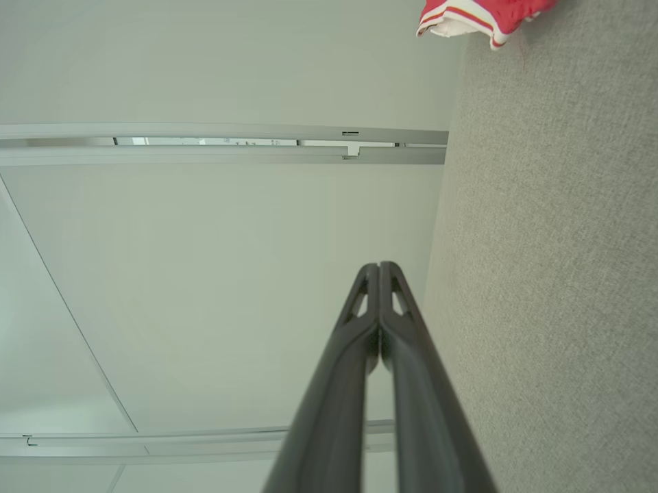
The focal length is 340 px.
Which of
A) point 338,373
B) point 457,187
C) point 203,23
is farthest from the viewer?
point 203,23

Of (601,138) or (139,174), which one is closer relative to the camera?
(601,138)

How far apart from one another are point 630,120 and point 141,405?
1357mm

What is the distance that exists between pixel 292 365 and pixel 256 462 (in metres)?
0.411

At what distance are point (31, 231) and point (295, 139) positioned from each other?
25.28 inches

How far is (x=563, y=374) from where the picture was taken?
0.188m

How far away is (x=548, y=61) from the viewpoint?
19.5cm

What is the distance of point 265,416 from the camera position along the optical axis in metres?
1.174

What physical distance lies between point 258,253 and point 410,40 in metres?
0.575

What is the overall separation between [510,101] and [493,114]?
29 millimetres

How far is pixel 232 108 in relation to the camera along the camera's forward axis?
0.704m

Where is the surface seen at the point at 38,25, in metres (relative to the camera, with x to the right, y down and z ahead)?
(-0.519, -0.396, 0.633)

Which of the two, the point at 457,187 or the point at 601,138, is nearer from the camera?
the point at 601,138

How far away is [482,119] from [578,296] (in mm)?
188

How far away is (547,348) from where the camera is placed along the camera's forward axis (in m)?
0.202

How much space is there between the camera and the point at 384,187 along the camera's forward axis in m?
0.774

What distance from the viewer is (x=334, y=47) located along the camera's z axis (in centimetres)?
64.2

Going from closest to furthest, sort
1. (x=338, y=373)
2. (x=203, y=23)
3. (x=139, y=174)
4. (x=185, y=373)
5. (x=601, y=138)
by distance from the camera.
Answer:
(x=338, y=373) < (x=601, y=138) < (x=203, y=23) < (x=139, y=174) < (x=185, y=373)

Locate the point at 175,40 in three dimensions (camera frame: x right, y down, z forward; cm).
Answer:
(-28.0, -37.8, 64.3)

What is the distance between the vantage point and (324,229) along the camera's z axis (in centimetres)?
83.1

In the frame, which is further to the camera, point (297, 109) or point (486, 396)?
point (297, 109)

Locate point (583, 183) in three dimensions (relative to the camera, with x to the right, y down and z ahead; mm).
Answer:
(139, -35, 169)

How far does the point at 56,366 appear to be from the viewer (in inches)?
41.12
